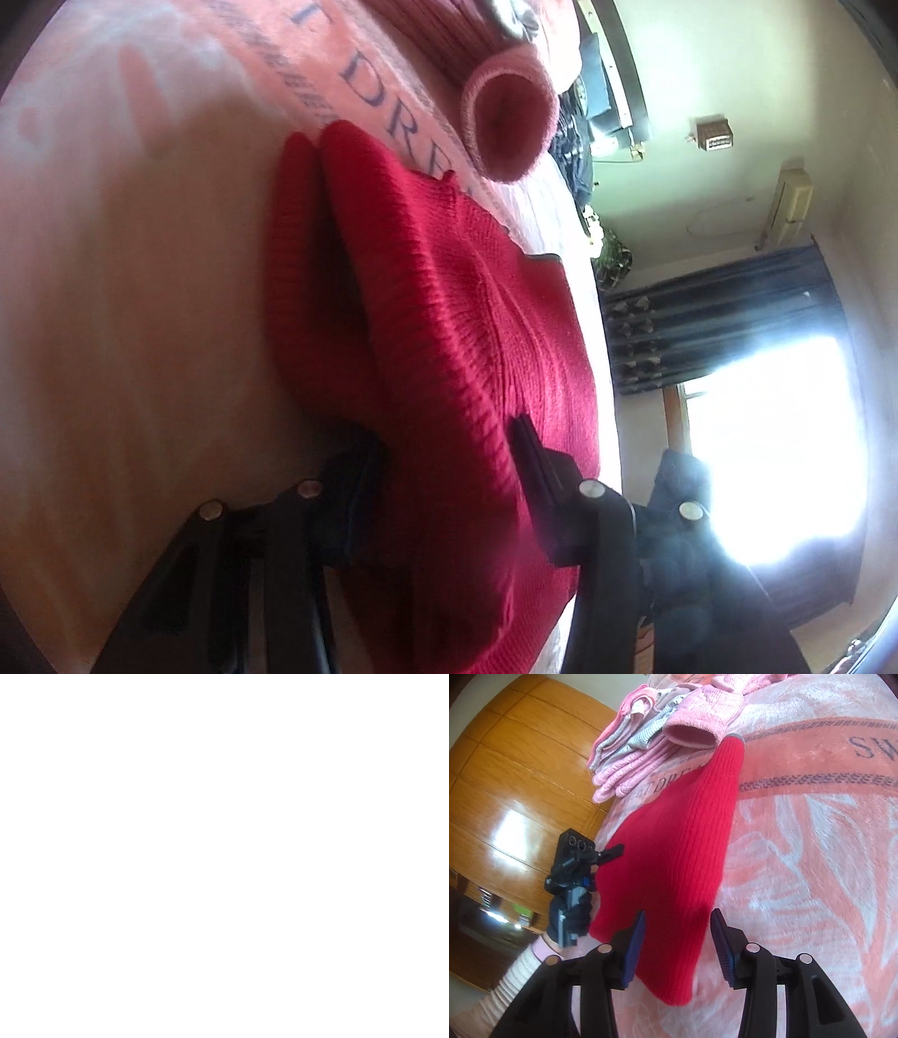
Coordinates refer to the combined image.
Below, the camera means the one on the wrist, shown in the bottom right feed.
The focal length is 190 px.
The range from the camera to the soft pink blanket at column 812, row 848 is 100 millimeters.
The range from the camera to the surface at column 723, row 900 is 141 millimeters.
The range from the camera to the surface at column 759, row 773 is 173 millimeters.
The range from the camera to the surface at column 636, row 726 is 388 millimeters.
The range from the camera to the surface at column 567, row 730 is 1364 millimeters.
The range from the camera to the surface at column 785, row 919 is 98 millimeters.
